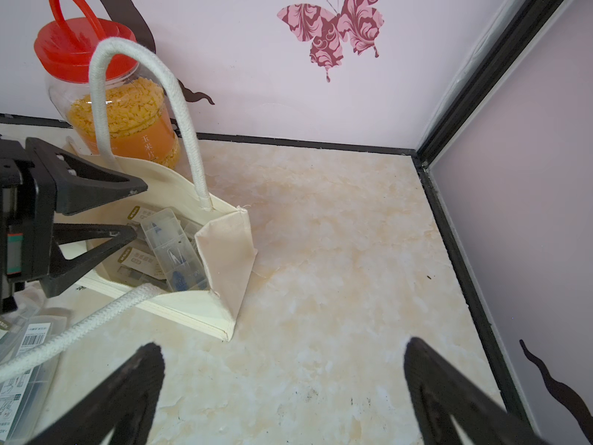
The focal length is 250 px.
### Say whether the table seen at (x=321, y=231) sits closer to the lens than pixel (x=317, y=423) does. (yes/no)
No.

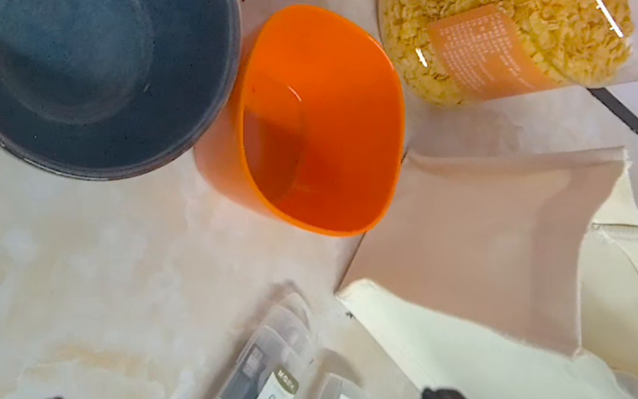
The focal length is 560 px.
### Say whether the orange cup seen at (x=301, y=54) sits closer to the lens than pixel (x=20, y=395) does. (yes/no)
No.

